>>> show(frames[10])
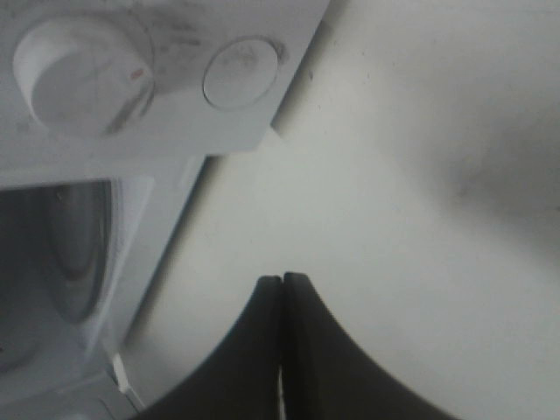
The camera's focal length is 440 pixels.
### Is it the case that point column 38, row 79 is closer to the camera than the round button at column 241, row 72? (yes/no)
yes

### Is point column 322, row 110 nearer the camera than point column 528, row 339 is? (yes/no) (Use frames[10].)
no

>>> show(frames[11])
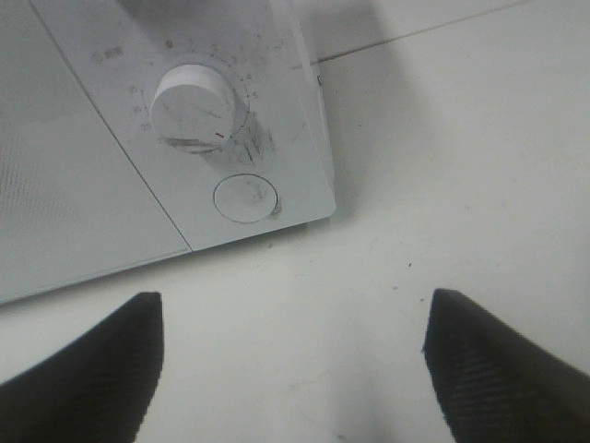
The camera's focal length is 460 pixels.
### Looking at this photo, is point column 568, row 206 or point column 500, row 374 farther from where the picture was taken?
point column 568, row 206

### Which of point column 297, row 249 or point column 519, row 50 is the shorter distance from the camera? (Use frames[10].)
point column 519, row 50

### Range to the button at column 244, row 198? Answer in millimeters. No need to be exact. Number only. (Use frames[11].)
258

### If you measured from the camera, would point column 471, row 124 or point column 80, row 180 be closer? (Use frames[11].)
point column 80, row 180

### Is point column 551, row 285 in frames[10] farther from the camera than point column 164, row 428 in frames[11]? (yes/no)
no

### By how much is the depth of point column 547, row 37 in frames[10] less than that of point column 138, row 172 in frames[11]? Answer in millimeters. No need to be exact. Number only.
108

